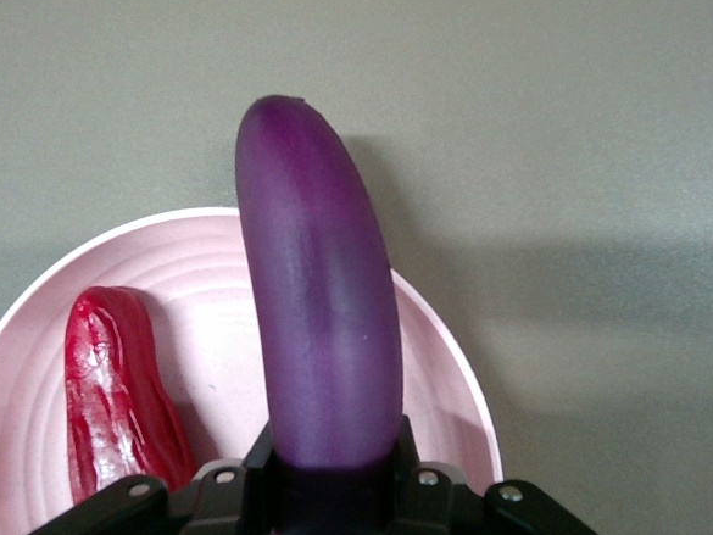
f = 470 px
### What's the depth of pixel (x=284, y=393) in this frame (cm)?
Approximately 11.1 centimetres.

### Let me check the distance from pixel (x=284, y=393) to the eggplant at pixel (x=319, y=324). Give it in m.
Approximately 0.020 metres.

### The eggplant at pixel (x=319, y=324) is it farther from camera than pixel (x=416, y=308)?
No.

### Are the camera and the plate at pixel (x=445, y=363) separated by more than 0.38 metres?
No.

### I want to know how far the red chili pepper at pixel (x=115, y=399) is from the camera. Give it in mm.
Approximately 158 millimetres.

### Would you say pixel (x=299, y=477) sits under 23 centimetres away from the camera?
Yes.

